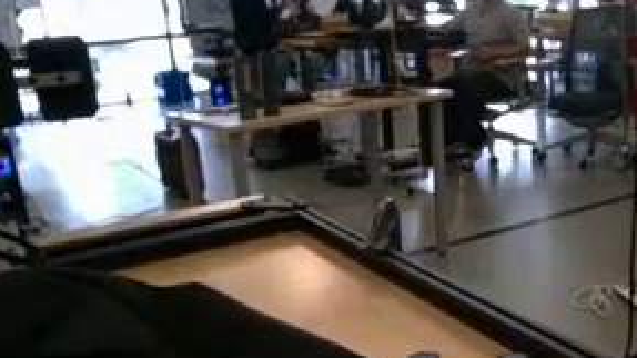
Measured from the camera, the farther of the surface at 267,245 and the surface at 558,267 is the surface at 558,267.
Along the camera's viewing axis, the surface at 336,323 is 557 mm out.
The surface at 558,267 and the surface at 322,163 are 2283 mm apart.
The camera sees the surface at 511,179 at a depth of 4511 mm.
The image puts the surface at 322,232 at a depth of 760 mm.
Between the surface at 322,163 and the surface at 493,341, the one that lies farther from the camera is the surface at 322,163.
